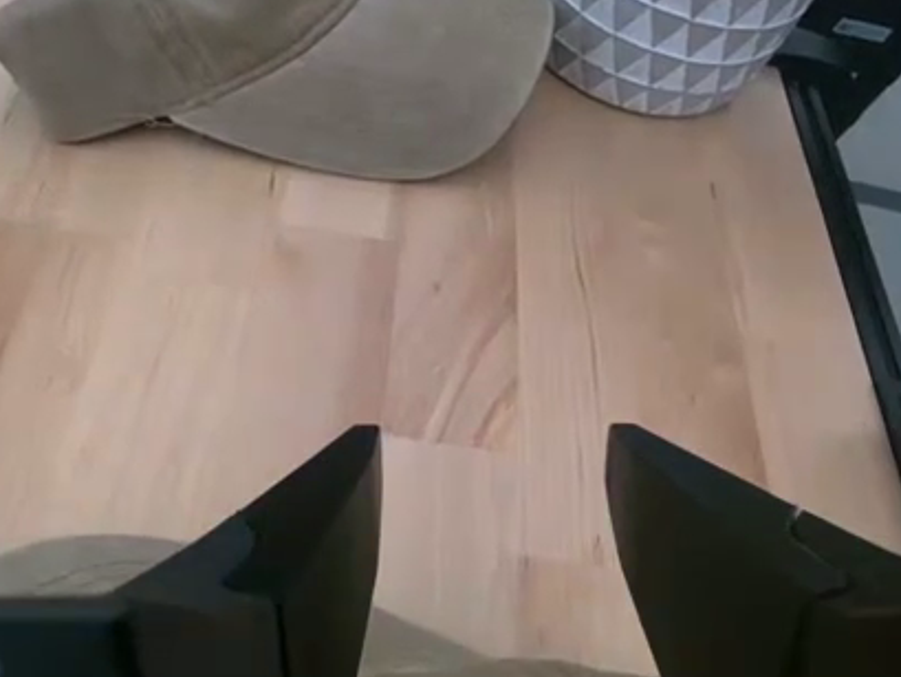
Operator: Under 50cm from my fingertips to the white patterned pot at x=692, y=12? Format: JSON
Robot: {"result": true}
